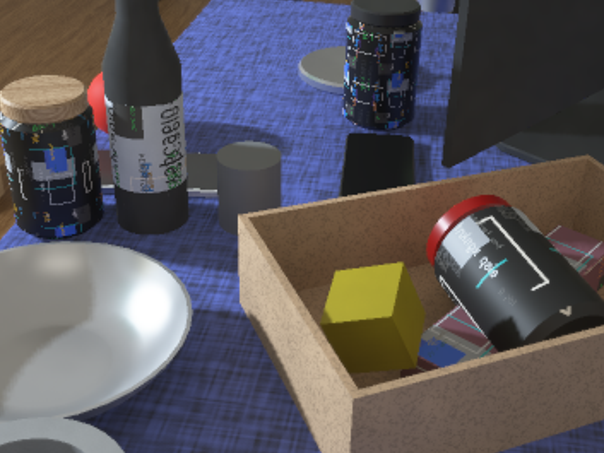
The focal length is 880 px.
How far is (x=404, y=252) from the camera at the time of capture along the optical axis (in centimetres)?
68.7

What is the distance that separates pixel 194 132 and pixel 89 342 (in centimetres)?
34.6

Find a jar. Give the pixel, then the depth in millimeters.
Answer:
(382, 60), 874 millimeters

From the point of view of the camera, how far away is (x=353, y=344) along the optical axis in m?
0.536

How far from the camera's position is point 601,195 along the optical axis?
699 mm

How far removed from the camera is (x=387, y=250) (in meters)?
0.679

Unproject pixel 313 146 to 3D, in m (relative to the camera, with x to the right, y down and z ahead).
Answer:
(0.012, -0.081, 0.886)

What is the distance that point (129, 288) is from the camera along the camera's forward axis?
2.087ft

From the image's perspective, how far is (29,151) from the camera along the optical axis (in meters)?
0.681

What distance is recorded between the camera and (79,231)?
28.60 inches

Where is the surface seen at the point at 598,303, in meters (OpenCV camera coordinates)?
(0.182, 0.047, 0.533)

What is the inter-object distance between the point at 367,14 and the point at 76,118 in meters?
0.319

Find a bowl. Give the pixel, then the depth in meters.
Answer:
(35, 334), 0.617 meters

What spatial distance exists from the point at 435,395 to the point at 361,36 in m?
0.479

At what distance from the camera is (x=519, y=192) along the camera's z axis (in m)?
0.699
